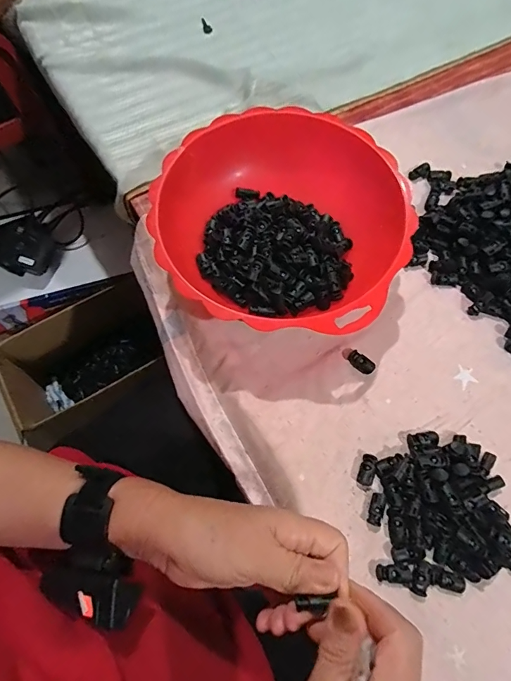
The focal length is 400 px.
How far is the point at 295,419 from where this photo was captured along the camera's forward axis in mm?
385

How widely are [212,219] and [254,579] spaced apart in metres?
0.338

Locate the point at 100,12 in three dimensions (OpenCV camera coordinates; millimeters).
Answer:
(-218, -461, 568)

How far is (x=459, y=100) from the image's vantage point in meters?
0.540

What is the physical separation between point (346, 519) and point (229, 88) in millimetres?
536

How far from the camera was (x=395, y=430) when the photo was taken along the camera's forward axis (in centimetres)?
38.7

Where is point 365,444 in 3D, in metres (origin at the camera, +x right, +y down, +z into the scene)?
(0.104, 0.098, 0.380)

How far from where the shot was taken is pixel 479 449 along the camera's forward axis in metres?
0.374

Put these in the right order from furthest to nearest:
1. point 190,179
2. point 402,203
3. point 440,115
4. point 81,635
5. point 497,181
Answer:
point 440,115 → point 497,181 → point 190,179 → point 402,203 → point 81,635

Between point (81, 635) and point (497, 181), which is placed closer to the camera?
point (81, 635)

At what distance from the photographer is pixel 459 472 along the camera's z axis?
352 mm

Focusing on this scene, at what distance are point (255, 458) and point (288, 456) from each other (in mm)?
32

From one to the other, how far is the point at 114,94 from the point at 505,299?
54.3cm

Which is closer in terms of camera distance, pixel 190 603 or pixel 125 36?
pixel 190 603

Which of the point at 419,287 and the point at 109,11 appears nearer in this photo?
the point at 419,287

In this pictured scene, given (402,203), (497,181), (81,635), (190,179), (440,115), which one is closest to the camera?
(81,635)

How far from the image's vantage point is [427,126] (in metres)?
0.522

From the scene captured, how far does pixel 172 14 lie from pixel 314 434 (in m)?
0.610

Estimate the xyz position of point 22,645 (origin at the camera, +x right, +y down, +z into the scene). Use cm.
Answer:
(-14.8, 19.4, 25.8)

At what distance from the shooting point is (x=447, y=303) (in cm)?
44.4

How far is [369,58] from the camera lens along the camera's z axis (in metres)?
0.567

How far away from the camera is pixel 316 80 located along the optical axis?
0.547m

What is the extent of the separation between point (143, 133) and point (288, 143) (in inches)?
8.18
